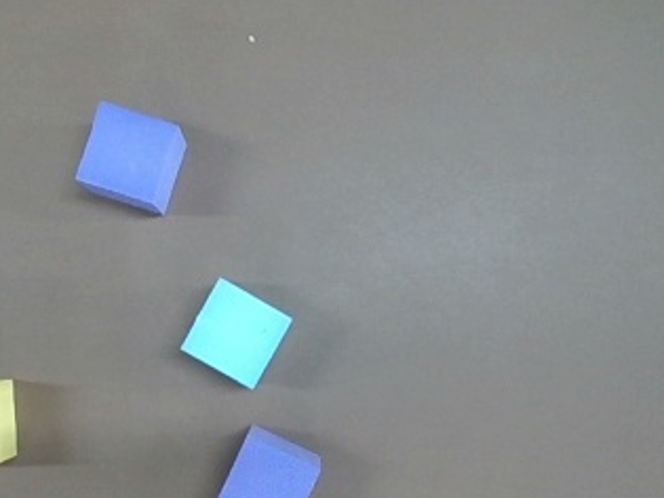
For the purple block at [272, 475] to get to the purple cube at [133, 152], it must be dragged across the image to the left.
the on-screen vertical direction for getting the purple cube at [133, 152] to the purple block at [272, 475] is down
